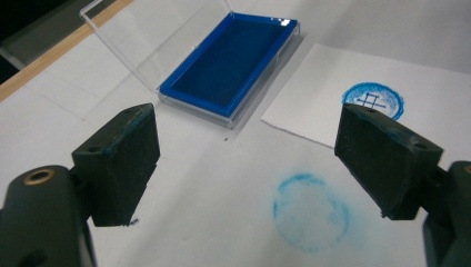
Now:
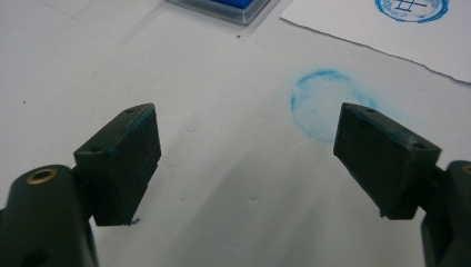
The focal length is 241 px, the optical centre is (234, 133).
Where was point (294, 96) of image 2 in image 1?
[276, 202]
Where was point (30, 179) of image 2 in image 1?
on the gripper
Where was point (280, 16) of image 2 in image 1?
[261, 118]
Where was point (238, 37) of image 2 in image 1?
[225, 140]
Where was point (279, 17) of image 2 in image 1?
[260, 119]
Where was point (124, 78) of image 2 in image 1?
hidden
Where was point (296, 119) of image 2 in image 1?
[278, 227]
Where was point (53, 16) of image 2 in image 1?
[66, 117]
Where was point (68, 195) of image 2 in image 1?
on the gripper
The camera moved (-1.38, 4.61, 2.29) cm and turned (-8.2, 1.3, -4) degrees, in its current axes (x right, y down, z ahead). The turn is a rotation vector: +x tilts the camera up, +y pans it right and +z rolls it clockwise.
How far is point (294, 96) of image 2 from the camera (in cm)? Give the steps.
Match in image 1: (276, 202)
Lens distortion: small
With the camera's turn undone = (276, 202) rotated by (8.2, -1.3, 4) degrees = (266, 168)
Shift in y = 168 − 96 = 72 px
Pixels from centre = 168 − 133 = 35 px
Depth = (focal length × move down − pixels from centre × move ahead) ÷ shift = (241 × 4.61 − 35 × 2.29) ÷ 72 = (1111.01 − 80.15) ÷ 72 = 1030.86 ÷ 72 = 14.3 cm
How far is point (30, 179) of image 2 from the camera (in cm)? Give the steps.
Match in image 1: it moves with the camera, so can't triangulate
Depth ≈ 6.4 cm
